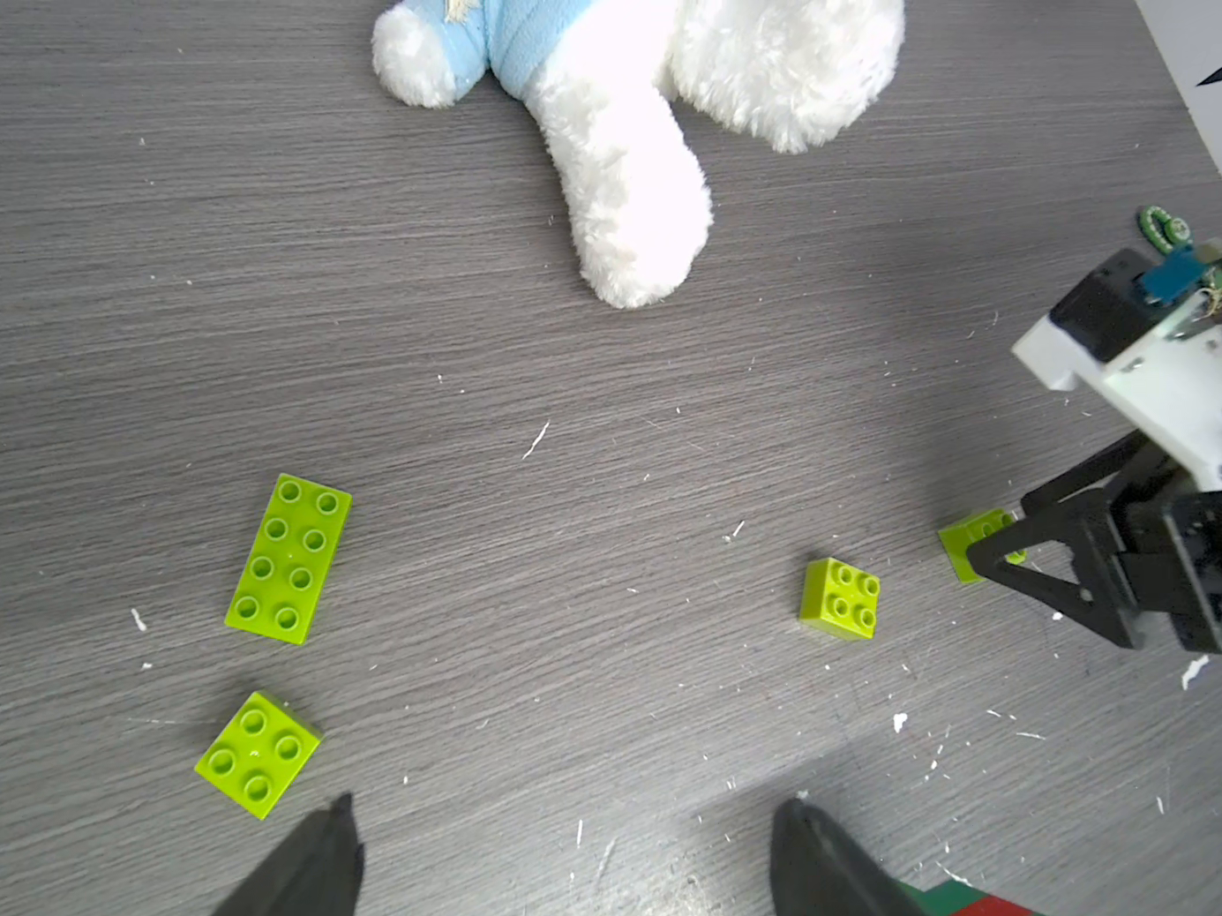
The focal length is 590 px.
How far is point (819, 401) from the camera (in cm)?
35.4
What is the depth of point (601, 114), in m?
0.29
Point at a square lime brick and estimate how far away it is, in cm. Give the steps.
Position in the image: (258, 753)
Edge pixels: (225, 729), (292, 781)
Span in the image = √((292 − 225)² + (781 − 729)²) = 85 px
Real span ≈ 3.1 cm
Depth = focal length × real span / span in the image = 590 × 3.1 / 85 = 21.5 cm
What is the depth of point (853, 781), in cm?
30.3
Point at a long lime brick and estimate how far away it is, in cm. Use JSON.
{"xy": [289, 557], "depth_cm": 25.1}
